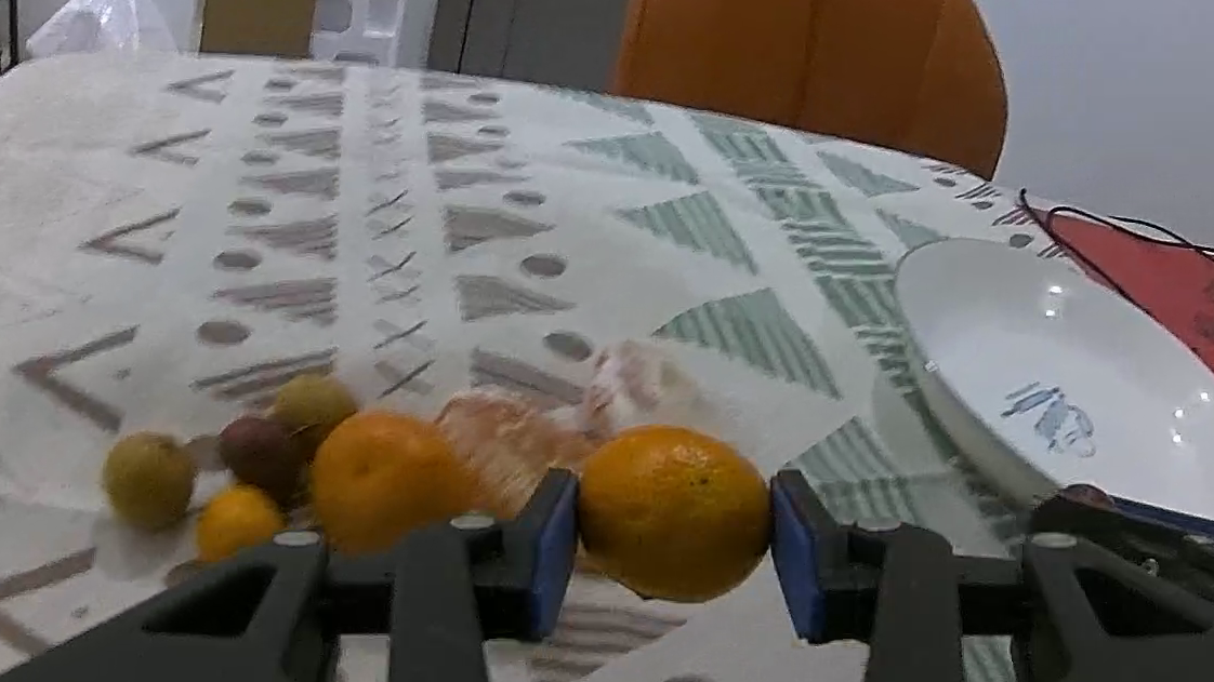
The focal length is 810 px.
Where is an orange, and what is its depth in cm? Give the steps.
Pixel: (672, 510)
Edges: (674, 427), (674, 599)
Size in pixels = 599 - 427 = 172 px
True size ≈ 3.1 cm
Distance from the camera = focal length · true size / size in pixels = 810 · 3.1 / 172 = 14.6 cm
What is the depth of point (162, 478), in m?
0.18
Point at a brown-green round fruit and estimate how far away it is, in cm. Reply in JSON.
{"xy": [148, 471], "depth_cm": 17.4}
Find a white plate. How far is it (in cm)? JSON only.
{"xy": [1056, 384], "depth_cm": 37.0}
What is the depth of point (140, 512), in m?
0.17
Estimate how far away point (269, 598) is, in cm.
7.6
